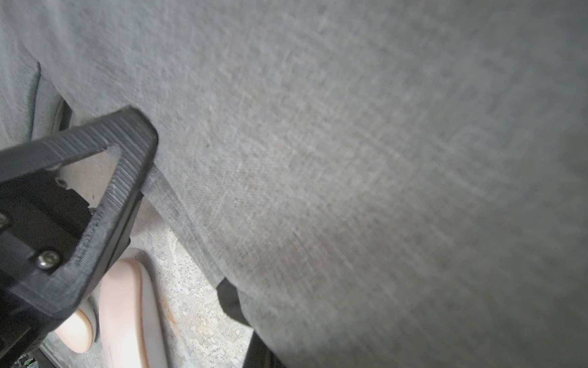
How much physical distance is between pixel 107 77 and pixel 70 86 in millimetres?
32

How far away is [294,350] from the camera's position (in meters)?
0.067

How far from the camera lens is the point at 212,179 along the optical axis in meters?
0.074

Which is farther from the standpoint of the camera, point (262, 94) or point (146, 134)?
point (146, 134)

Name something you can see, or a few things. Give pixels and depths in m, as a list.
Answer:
- grey laptop bag (344, 151): 0.059 m

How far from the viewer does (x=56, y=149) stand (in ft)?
0.265

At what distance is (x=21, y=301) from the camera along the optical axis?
0.087 meters

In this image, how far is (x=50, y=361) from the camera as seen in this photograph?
1.011 feet

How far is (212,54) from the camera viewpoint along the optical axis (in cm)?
6.5

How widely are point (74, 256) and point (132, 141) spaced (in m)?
0.055

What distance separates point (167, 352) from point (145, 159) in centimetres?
14.9

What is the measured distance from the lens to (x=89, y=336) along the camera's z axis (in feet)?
0.675

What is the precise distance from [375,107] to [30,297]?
0.147 metres

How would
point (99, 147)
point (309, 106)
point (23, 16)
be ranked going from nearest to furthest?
point (309, 106)
point (99, 147)
point (23, 16)

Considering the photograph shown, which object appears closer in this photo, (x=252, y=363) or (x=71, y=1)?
(x=252, y=363)

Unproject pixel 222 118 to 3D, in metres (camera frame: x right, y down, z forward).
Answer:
(-0.021, -0.018, 0.067)

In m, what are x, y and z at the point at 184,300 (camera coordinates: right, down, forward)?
(-0.072, 0.071, 0.144)

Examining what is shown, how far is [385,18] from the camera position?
55 mm
